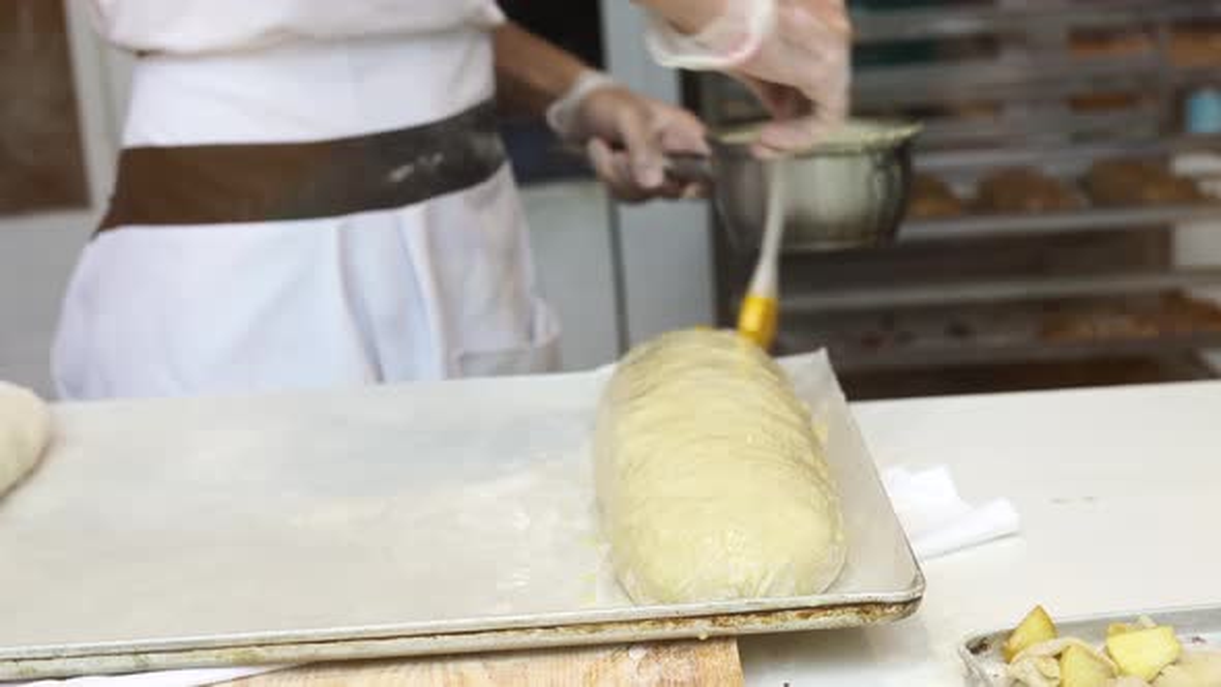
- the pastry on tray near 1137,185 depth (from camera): 3.0 m
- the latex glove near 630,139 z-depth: 2.1 m
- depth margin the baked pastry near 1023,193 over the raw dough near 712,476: 1.4 m
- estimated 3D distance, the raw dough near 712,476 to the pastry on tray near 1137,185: 1.6 m
